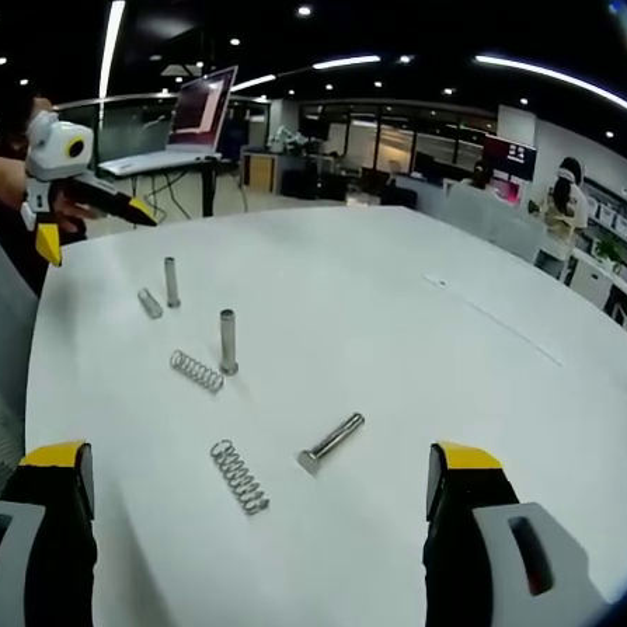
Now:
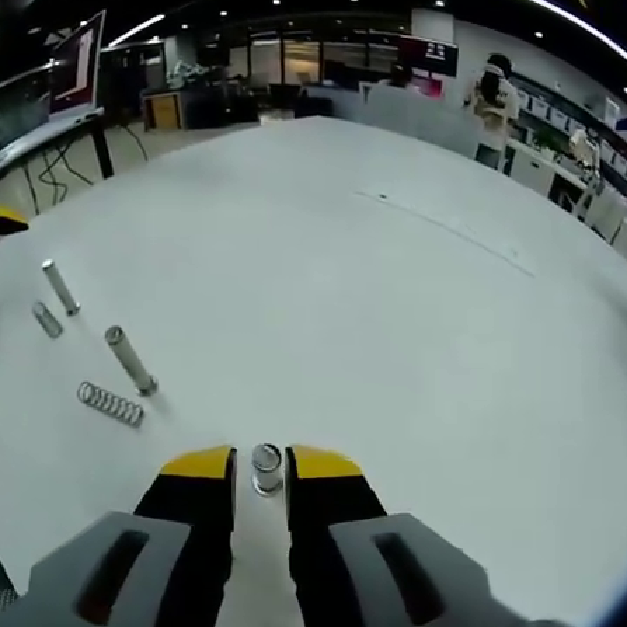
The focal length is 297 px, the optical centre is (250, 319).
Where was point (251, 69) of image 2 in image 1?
[347, 149]
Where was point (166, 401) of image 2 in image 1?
[243, 383]
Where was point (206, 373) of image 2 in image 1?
[280, 372]
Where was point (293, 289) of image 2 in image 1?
[357, 334]
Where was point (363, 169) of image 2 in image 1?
[432, 259]
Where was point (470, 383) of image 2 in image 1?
[484, 428]
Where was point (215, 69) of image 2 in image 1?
[313, 141]
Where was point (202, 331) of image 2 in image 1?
[282, 345]
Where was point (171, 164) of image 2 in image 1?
[269, 221]
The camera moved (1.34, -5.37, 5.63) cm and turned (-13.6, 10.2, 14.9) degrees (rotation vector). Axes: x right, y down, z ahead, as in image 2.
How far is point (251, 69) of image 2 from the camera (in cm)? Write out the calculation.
Match in image 1: (347, 149)
Lens distortion: too large to triangulate
Estimated depth ≈ 373.9 cm
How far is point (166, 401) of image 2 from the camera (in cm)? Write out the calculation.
Match in image 1: (243, 383)
Lens distortion: small
Without the rotation = (243, 383) rotated by (13.6, -10.2, -14.9) degrees = (198, 319)
Shift in y = 319 − 401 = -82 px
Pixels from centre = 319 − 319 = 0 px
Depth = (focal length × move down − pixels from centre × move ahead) / shift = (297 × (-5.37) − 0 × 5.63) / (-82) = (-1594.89 − 0) / (-82) = -1594.89 / (-82) = 19.4 cm
